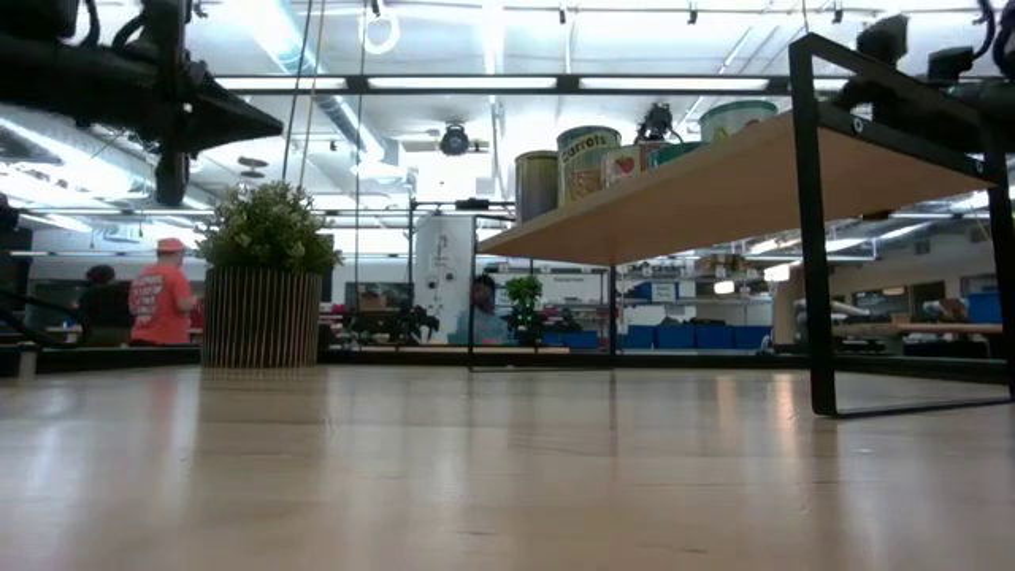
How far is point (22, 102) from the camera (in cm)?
39.2
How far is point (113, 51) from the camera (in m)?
0.425
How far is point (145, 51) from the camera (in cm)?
43.0
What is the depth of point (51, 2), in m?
0.390
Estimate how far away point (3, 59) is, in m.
0.371
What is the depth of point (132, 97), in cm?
40.6
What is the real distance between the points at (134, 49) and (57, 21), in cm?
5.3
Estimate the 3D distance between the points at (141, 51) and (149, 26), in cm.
6.5
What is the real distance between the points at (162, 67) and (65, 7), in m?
0.078
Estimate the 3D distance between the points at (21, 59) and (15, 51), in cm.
0.6
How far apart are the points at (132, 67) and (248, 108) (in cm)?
8.5
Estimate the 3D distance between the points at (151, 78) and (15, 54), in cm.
8.2
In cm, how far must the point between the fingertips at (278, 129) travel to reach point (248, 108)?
2.9
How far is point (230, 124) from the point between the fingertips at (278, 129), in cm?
3.9
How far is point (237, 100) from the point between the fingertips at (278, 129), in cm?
3.9
